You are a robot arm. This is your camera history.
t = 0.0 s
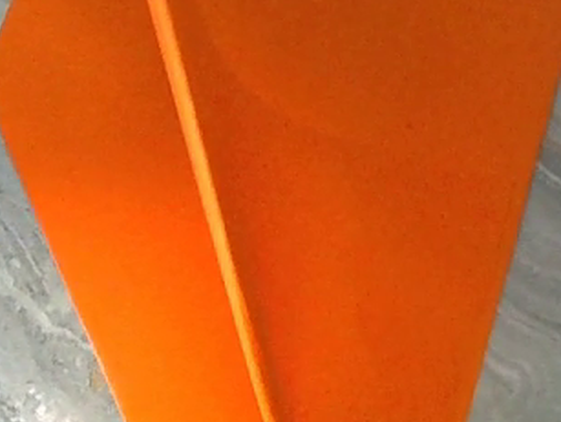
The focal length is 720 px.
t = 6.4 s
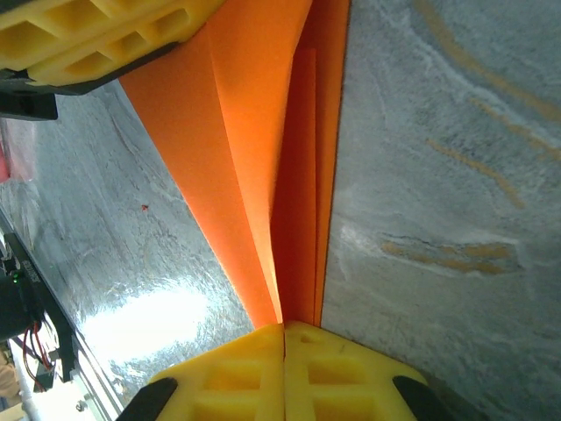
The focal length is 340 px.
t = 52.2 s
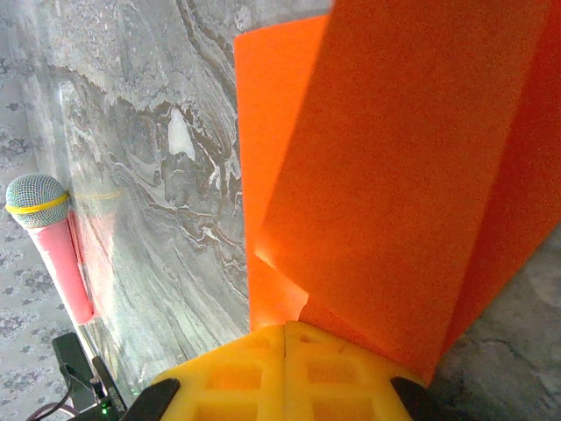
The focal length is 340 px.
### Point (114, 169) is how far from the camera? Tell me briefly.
About 20 cm from the camera.

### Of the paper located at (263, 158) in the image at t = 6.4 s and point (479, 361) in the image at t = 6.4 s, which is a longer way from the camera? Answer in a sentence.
The paper located at (263, 158) in the image at t = 6.4 s lies farther out.

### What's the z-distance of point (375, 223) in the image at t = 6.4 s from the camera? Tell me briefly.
Roughly 7 cm from the viewpoint.

